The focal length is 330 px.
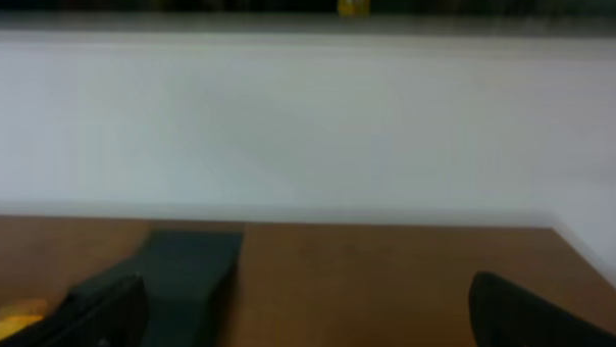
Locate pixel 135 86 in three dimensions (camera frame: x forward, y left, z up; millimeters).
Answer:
(633, 335, 169)

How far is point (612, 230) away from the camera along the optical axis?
752mm

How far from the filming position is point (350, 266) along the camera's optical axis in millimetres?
614

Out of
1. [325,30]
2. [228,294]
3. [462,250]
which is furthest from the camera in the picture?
[462,250]

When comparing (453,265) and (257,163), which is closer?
(453,265)

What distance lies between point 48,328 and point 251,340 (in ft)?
1.530

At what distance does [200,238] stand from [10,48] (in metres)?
0.503

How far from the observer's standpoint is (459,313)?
0.526 metres

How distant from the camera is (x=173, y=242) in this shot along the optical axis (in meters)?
0.654

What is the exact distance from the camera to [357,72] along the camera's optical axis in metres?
0.620

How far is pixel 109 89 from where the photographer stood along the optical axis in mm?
636

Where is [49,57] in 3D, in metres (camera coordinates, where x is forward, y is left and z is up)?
(0.614, 0.490, 0.219)

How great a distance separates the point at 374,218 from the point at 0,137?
820 mm

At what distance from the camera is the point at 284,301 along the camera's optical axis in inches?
21.19

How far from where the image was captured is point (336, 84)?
629mm

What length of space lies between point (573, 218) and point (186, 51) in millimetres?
892

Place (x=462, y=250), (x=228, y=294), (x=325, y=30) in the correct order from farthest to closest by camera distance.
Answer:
1. (x=462, y=250)
2. (x=325, y=30)
3. (x=228, y=294)

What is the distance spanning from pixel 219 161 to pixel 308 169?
188mm

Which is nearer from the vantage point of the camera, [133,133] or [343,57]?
[343,57]

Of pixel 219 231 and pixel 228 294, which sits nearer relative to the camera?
pixel 228 294

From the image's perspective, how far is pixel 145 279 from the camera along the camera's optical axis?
0.567m

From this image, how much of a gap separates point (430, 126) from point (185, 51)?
49.2 cm

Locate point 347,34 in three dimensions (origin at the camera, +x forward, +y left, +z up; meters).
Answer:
(0.595, -0.070, 0.250)
